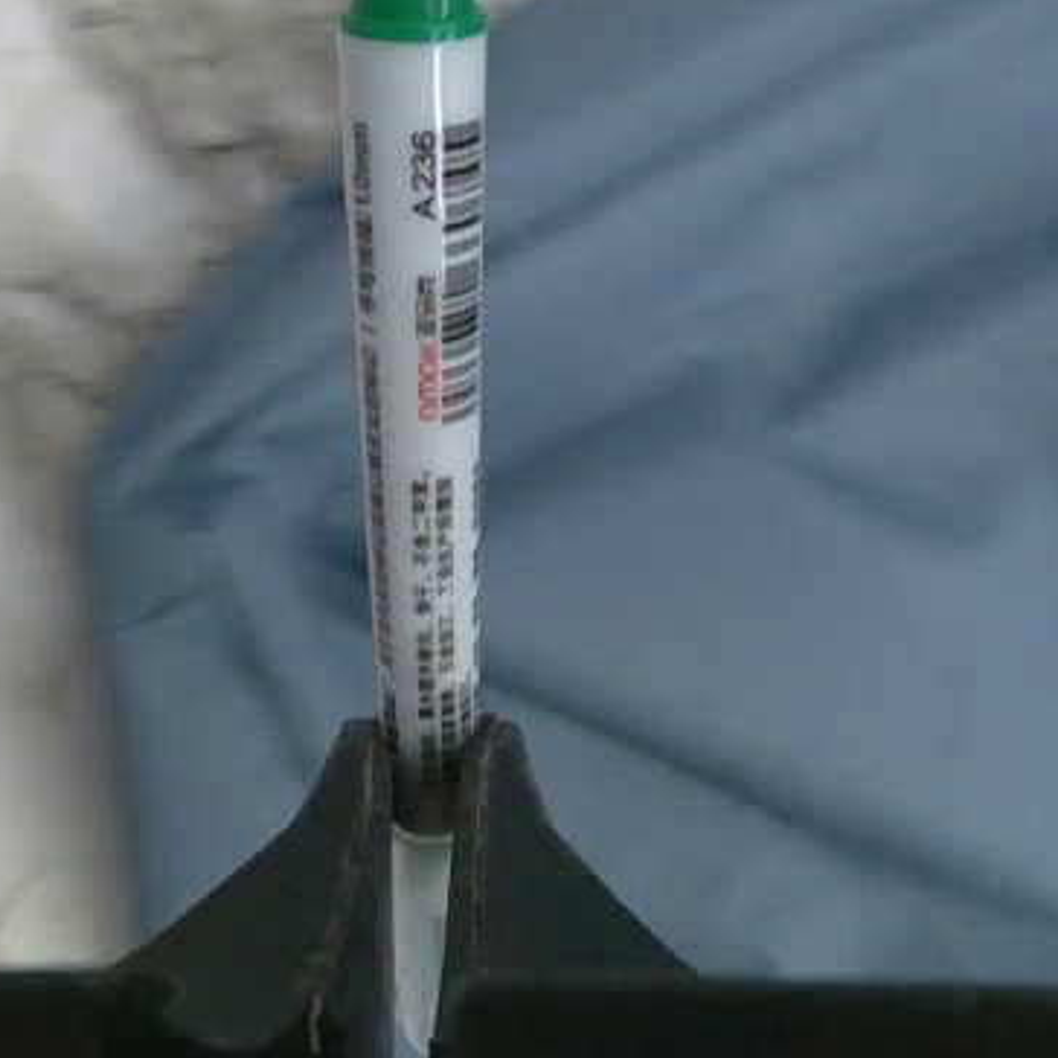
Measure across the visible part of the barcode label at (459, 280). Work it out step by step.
True size: about 2.6 cm
Edge pixels: (456, 420), (463, 124)
Apparent size = sqrt((463 - 456)^2 + (420 - 124)^2) = 296 px
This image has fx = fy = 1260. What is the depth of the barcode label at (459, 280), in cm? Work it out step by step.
Depth = focal length * true size / apparent size = 1260 * 2.6 / 296 = 11.1 cm
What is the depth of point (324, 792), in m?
0.114
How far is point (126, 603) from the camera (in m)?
0.217
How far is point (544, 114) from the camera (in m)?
0.217
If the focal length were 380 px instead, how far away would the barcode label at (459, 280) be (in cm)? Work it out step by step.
Depth = focal length * true size / apparent size = 380 * 2.6 / 296 = 3.3 cm
